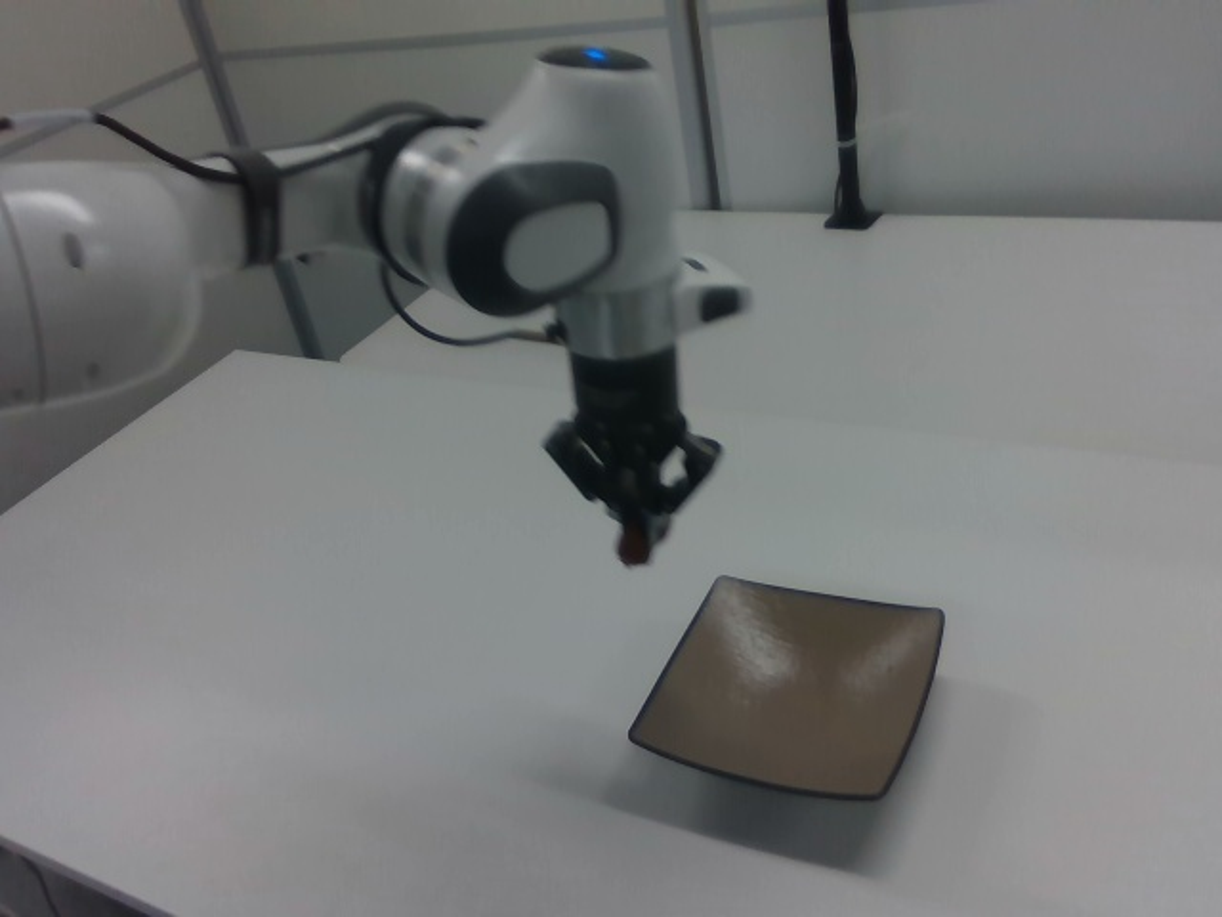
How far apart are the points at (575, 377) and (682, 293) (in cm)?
9.5
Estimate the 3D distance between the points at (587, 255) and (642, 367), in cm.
11.4
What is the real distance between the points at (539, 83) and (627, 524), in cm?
33.2
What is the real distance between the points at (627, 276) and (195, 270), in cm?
26.4
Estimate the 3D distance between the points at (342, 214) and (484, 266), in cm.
12.1
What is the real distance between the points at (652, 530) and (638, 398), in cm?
13.0
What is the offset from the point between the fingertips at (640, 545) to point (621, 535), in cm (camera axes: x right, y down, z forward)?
-1.5, -0.8, -1.3
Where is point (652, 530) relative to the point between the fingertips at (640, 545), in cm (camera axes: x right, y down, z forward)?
0.8, -1.3, -2.1
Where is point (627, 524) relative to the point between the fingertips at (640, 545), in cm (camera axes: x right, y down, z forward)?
-1.0, -1.7, -1.9
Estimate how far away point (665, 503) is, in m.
0.829
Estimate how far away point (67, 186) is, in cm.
50.5
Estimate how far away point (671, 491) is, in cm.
82.2
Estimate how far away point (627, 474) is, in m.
0.853
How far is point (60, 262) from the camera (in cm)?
49.0
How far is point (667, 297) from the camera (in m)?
0.731
